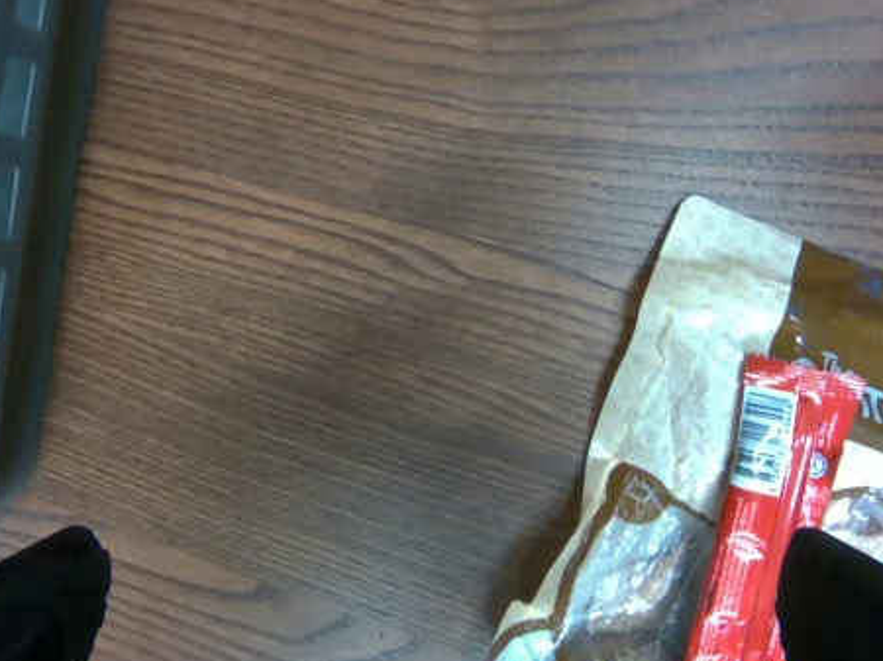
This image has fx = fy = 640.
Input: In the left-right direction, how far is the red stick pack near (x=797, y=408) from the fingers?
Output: Right 11.6 cm.
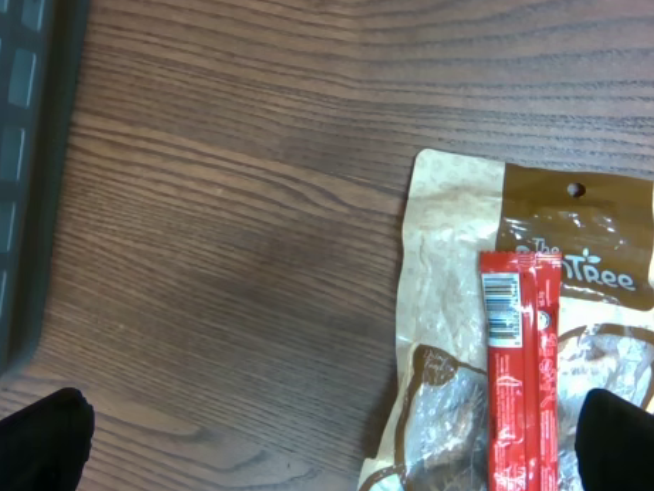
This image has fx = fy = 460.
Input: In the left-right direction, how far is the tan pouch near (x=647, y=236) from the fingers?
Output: Right 14.9 cm.
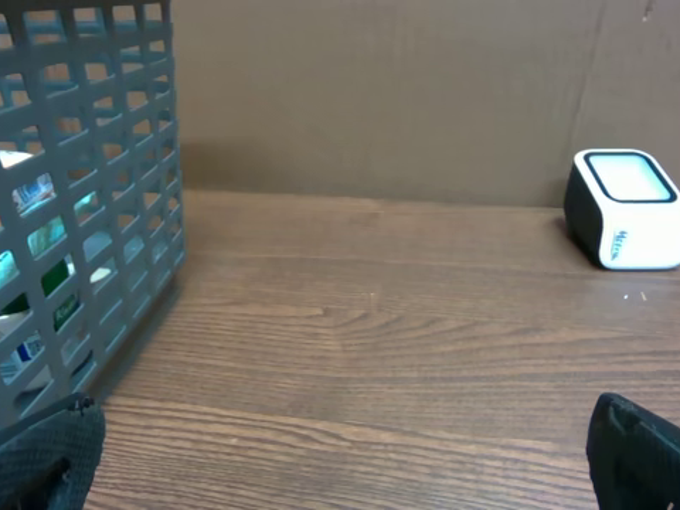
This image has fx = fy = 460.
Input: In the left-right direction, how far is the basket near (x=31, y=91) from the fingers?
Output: Left 14.0 cm.
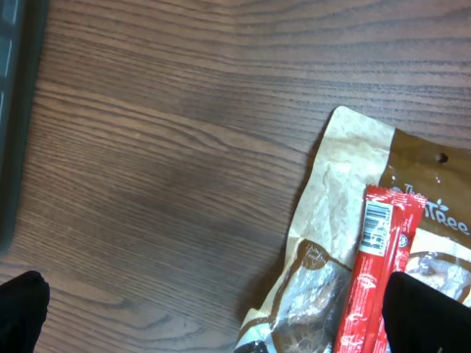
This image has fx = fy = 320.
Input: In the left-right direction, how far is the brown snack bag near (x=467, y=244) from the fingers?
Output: Right 16.8 cm.
